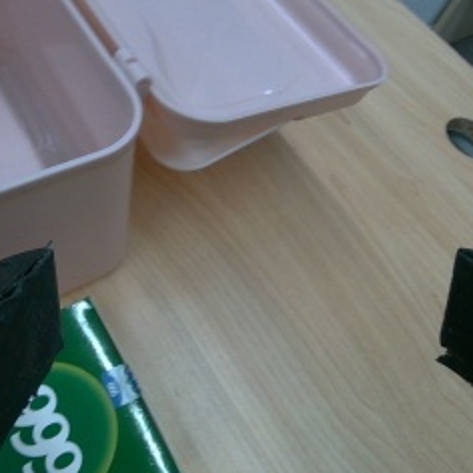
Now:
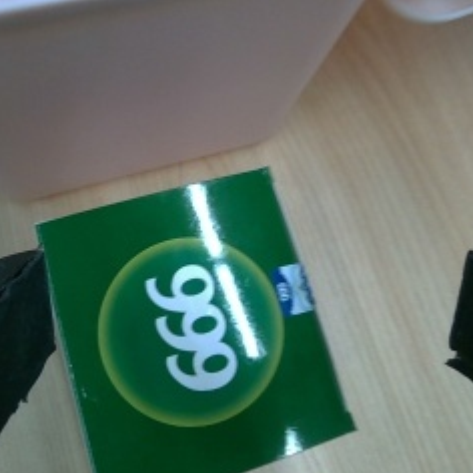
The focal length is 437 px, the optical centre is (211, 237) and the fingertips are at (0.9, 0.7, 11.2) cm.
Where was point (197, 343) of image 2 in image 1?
[47, 447]
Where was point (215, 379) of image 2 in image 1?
out of view
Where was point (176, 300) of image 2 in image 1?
[27, 416]
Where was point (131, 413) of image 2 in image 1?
out of view
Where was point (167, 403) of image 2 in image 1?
out of view
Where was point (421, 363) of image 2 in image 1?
[284, 423]
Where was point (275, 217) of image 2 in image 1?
[99, 332]
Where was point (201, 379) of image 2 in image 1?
out of view
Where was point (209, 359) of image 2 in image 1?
[58, 458]
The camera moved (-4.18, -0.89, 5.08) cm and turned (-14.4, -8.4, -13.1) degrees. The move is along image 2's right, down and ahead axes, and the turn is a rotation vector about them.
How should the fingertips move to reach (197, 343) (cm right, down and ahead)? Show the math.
In image 1: (47, 447)
Lens distortion: small
Without the rotation = (47, 447) rotated by (14.4, 8.4, 13.1) degrees = (99, 289)
Disparity in x = 99 - 197 = -98 px
Pixels from centre = 99 - 211 = -112 px
Depth = (focal length × move right - pixels from centre × move ahead) / disparity = (437 × (-4.18) - (-112) × 5.08) / (-98) = (-1826.66 - (-568.96)) / (-98) = -1257.7 / (-98) = 12.8 cm
Right of the camera = (x - centre x) × depth / focal length = (197 - 211) × 12.8 / 437 = -0.4 cm
Down from the camera = (y - centre y) × depth / focal length = (343 - 237) × 12.8 / 437 = 3.1 cm
From the fingertips = (right, down, depth) - fingertips = (-0.4, 3.1, 12.8) - (0.9, 0.7, 11.2) = (-1.3, 2.4, 1.6) cm
Between the fingers? no
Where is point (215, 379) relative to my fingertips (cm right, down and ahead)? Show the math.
In image 1: out of view, so can't triangulate
Depth by eye ≈ 12.7 cm
Right of the camera = (x - centre x) × depth / focal length = (215 - 211) × 12.7 / 437 = 0.1 cm
Down from the camera = (y - centre y) × depth / focal length = (379 - 237) × 12.7 / 437 = 4.1 cm
From the fingertips = (right, down, depth) - fingertips = (0.1, 4.1, 12.7) - (0.9, 0.7, 11.2) = (-0.8, 3.4, 1.5) cm
Between the fingers? no
